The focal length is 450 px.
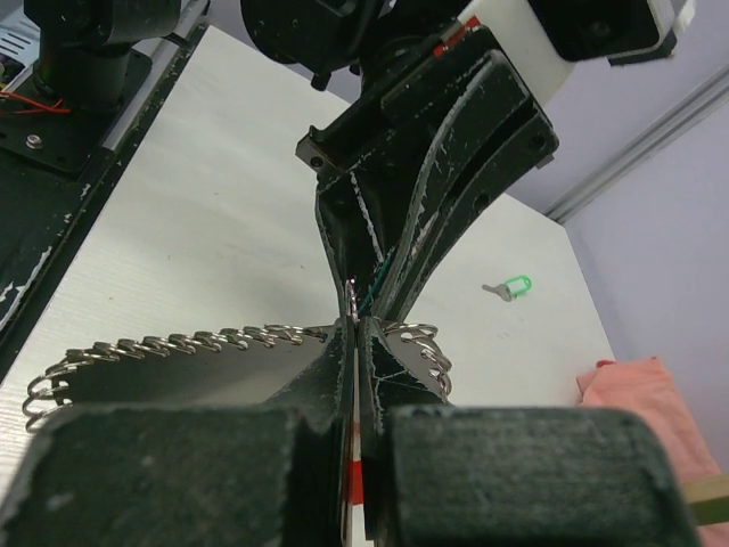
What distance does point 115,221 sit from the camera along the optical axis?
0.35m

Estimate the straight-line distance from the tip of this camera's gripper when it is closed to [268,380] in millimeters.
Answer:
42

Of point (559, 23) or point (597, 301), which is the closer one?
point (559, 23)

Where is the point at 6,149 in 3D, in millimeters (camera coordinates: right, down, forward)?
(-265, -93, 326)

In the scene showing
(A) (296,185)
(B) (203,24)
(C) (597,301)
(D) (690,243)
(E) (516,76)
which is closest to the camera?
(E) (516,76)

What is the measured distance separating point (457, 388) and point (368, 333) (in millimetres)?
355

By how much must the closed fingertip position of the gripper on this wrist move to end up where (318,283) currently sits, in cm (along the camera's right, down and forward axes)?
(-4.2, -0.9, 28.0)

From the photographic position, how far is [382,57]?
0.759 ft

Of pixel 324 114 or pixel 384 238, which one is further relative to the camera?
pixel 324 114

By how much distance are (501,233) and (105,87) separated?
548 mm

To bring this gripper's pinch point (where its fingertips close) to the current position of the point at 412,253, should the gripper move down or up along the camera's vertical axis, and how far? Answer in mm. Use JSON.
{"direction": "up", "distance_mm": 25}

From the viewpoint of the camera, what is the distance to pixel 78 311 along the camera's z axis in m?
0.30

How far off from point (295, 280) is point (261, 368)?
25.5cm

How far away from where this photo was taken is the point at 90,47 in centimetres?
33.2

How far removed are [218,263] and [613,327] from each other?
0.63m

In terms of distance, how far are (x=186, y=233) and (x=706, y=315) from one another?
26.37 inches

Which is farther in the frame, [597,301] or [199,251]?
[597,301]

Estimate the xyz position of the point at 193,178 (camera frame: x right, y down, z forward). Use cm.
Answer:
(-16.2, -9.1, 41.9)

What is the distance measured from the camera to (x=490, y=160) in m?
0.18

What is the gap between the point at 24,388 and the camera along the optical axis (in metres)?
0.26

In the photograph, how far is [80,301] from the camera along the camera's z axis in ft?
0.99

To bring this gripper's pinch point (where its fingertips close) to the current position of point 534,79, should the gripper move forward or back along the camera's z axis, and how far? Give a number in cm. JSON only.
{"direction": "forward", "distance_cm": 2.7}

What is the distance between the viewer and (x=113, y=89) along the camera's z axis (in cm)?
38.5

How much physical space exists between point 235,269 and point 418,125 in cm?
25.5

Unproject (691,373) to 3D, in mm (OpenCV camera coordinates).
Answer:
(444, 133, 596)

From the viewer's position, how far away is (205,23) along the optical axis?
1.933 feet

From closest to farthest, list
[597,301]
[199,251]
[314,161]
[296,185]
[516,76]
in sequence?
[516,76] < [314,161] < [199,251] < [296,185] < [597,301]
